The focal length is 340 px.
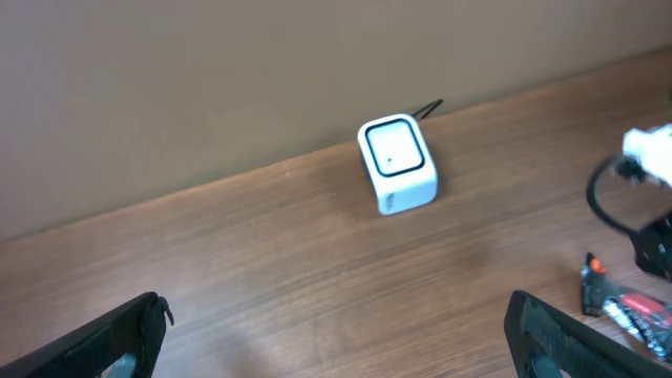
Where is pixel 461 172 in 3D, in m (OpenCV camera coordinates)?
(0.199, -0.028, 0.542)

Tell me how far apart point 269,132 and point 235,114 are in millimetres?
65

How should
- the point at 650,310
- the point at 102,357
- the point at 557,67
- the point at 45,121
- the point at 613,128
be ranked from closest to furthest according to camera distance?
1. the point at 102,357
2. the point at 650,310
3. the point at 45,121
4. the point at 613,128
5. the point at 557,67

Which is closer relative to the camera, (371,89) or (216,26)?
(216,26)

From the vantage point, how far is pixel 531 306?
8.3 cm

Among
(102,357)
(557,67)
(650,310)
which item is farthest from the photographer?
(557,67)

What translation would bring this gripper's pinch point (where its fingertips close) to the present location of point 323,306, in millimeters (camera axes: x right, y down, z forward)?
(-16, 118, 351)

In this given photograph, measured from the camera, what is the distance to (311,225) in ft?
1.706

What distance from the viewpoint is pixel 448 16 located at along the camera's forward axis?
49.1 cm

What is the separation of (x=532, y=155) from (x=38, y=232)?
83.9cm

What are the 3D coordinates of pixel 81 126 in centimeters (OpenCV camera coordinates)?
(-35.3, -8.8, 46.6)

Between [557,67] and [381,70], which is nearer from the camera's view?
[381,70]

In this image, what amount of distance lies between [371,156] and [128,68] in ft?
1.097

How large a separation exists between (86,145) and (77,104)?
7.2 centimetres

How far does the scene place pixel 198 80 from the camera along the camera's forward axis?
18.28 inches

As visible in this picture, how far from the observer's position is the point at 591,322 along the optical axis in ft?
1.301

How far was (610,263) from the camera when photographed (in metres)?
0.433

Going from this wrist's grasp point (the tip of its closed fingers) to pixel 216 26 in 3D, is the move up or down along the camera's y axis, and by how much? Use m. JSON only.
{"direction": "up", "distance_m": 0.235}

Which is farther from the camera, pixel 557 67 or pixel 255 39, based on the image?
pixel 557 67

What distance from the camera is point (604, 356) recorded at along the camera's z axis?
0.203ft

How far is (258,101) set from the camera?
515 mm

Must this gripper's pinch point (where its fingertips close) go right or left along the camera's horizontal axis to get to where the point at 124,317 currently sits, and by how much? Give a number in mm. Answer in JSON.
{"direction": "left", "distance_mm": 48}

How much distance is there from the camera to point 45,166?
1.630ft

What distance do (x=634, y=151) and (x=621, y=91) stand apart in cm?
39.8

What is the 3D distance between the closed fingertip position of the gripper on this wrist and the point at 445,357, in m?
0.363

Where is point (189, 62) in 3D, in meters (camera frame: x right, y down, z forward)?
(-0.192, -0.166, 0.441)

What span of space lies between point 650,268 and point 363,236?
317mm
